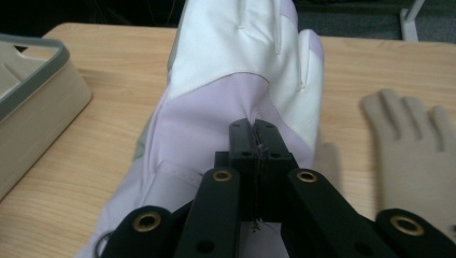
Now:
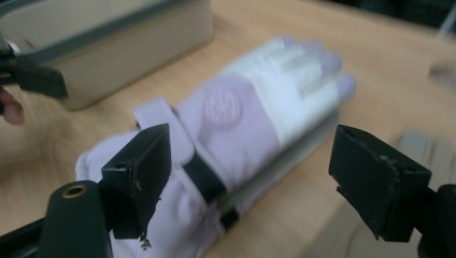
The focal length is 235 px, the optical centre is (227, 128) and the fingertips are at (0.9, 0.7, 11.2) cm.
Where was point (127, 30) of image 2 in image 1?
out of view
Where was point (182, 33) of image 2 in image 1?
[57, 107]
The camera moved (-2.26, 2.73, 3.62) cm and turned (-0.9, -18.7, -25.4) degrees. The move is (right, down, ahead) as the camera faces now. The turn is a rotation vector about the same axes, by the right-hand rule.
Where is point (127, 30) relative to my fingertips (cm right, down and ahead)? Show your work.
In image 1: out of view, so can't triangulate
Depth by eye ≈ 27.4 cm
Right of the camera ≈ -11.8 cm
Down from the camera ≈ -11.6 cm
Offset = (right, down, depth) - fingertips = (-11.8, -11.6, 27.4) - (0.9, 0.7, 11.2) = (-12.7, -12.3, 16.2) cm
Between the fingers? no
